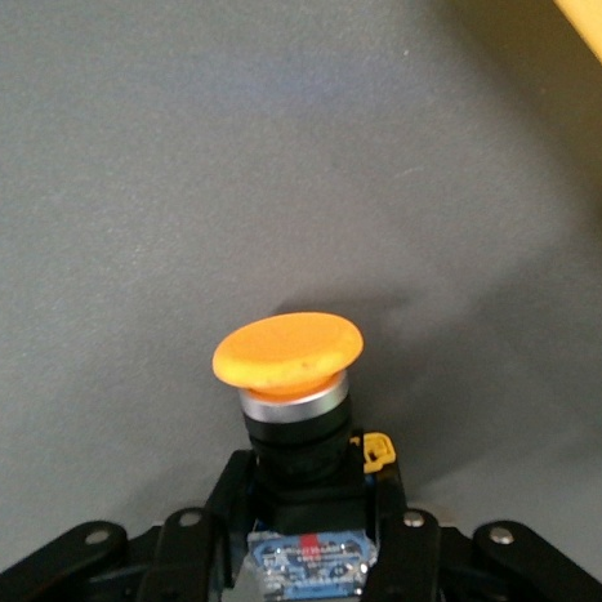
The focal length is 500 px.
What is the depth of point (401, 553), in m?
0.100
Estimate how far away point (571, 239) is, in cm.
14.0
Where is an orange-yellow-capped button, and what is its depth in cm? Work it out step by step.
Position in the image: (288, 355)
Opposite edges: (212, 364), (361, 348)
Size in the image = sqrt((361 - 212)^2 + (364 - 348)^2) = 150 px
True size: about 3.8 cm
Depth = focal length * true size / size in the image = 500 * 3.8 / 150 = 12.7 cm
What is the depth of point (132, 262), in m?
0.149
